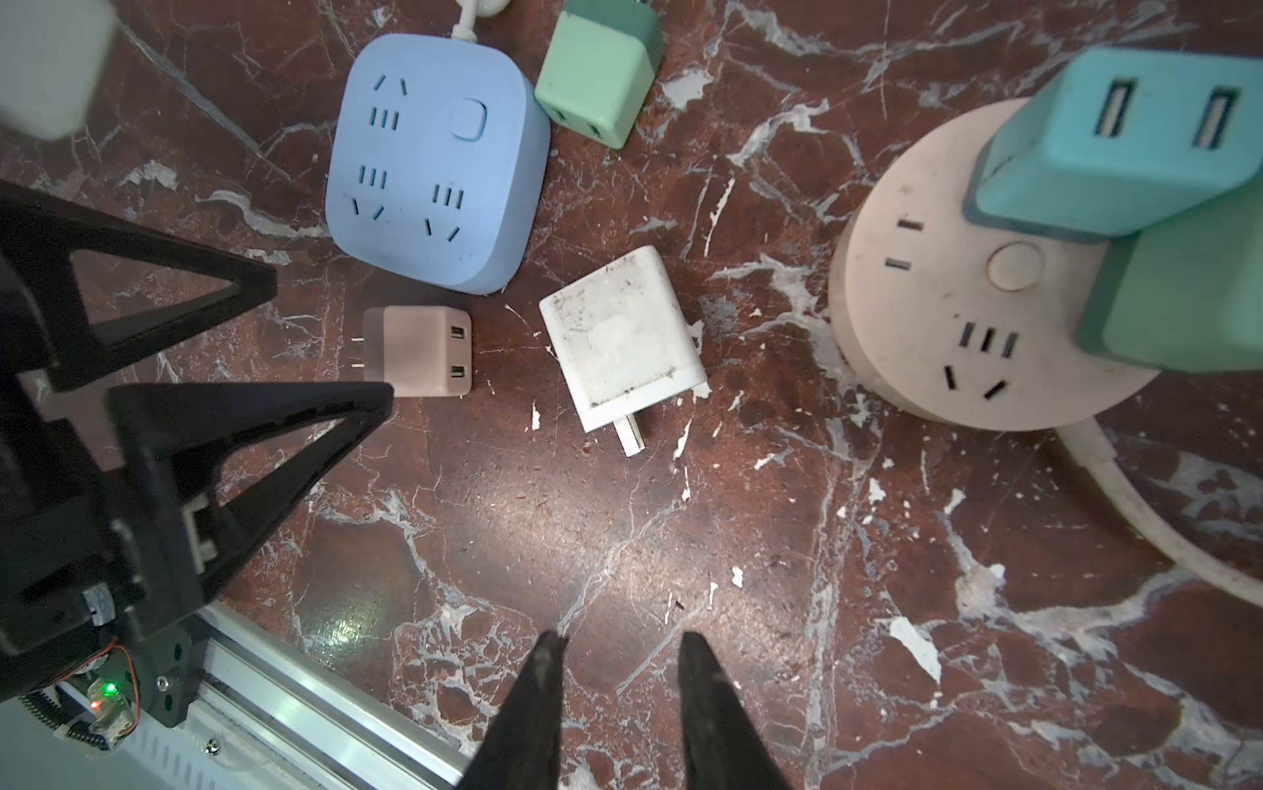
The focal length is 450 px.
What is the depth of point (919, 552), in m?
0.18
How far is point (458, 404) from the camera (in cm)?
23.6
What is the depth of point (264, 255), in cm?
26.7
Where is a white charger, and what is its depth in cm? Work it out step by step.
Position in the image: (616, 324)
Edge pixels: (565, 378), (687, 331)
Apparent span = √((687 - 565)² + (378 - 331)²) = 131 px
Physical span ≈ 5.3 cm
Depth = focal length × physical span / apparent span = 450 × 5.3 / 131 = 18.2 cm
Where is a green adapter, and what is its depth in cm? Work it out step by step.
Position in the image: (602, 58)
Edge pixels: (550, 42), (651, 85)
Apparent span = √((651 - 550)² + (85 - 42)²) = 110 px
Physical span ≈ 4.5 cm
Depth = focal length × physical span / apparent span = 450 × 4.5 / 110 = 18.4 cm
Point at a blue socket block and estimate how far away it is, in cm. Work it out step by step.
Position in the image: (1138, 135)
Edge pixels: (1110, 237), (1121, 49)
Apparent span = √((1121 - 1110)² + (237 - 49)²) = 188 px
Physical span ≈ 4.5 cm
Depth = focal length × physical span / apparent span = 450 × 4.5 / 188 = 10.8 cm
